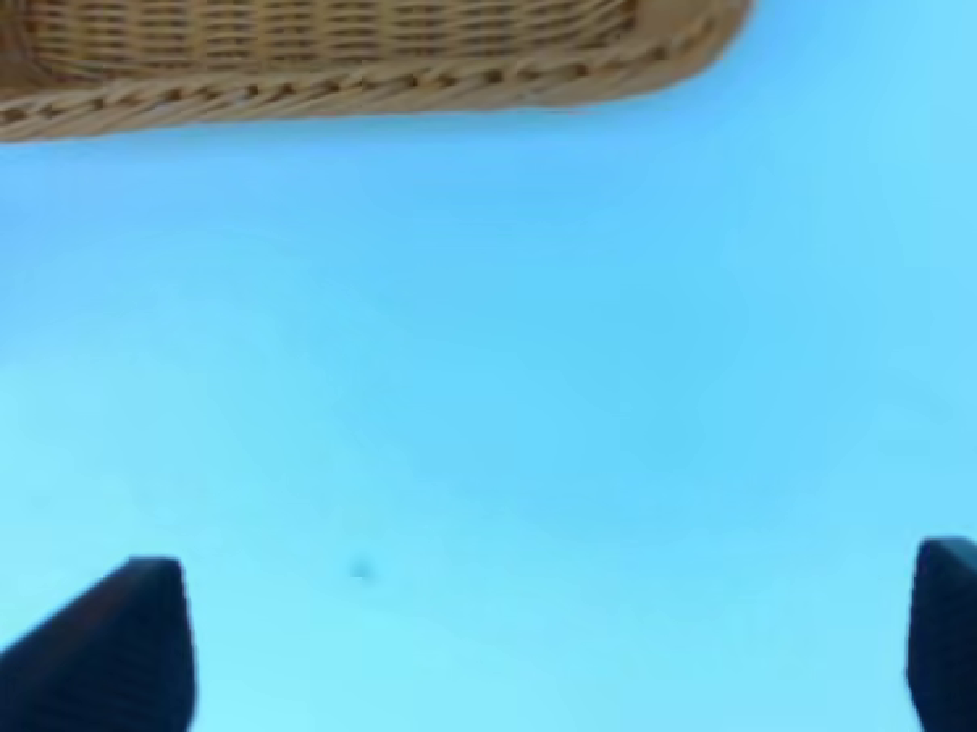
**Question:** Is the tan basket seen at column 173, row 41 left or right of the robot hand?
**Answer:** Left.

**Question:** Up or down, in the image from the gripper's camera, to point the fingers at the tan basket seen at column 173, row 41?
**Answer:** Up.

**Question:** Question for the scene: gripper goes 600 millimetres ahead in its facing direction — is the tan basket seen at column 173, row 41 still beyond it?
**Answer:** No.

